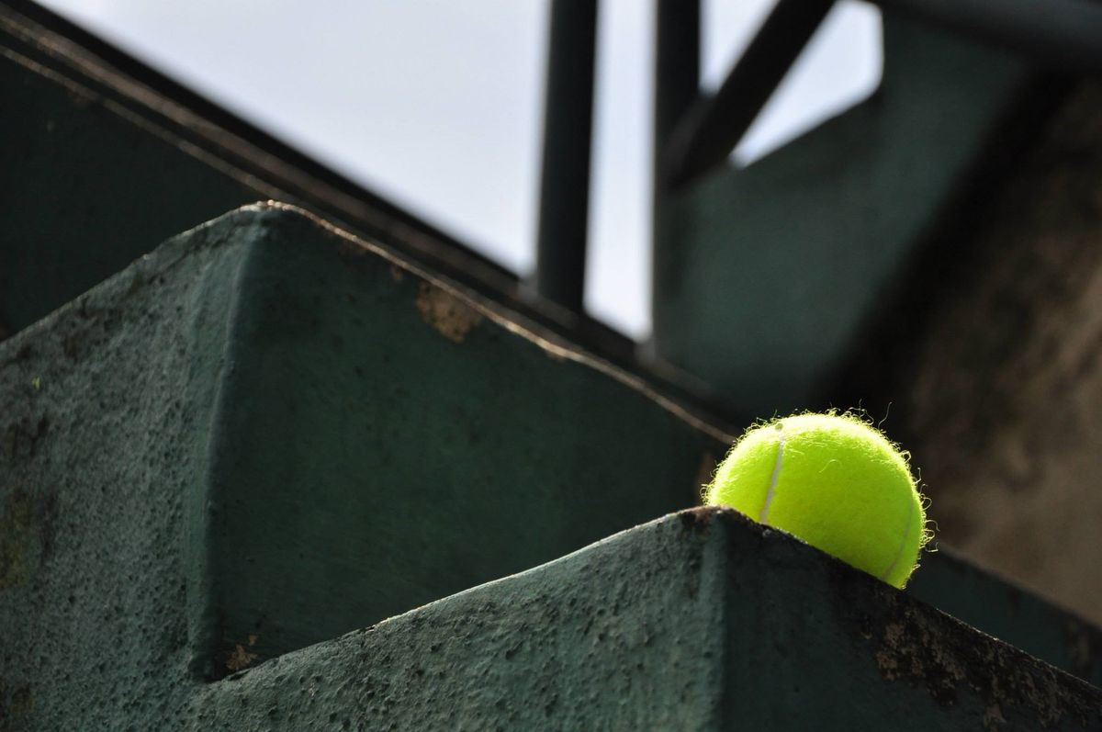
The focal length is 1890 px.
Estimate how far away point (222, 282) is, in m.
0.624
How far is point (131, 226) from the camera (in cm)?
78.5
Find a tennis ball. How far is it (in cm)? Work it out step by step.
Location: (827, 490)
Opposite edges: (733, 446), (927, 534)
Size in the image = sqrt((927 - 733)**2 + (534 - 446)**2) = 213 px
Physical size ~ 6.5 cm
Distance from the camera = focal length * physical size / size in the image = 1890 * 6.5 / 213 = 57.7 cm
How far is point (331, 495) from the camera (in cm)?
63.0
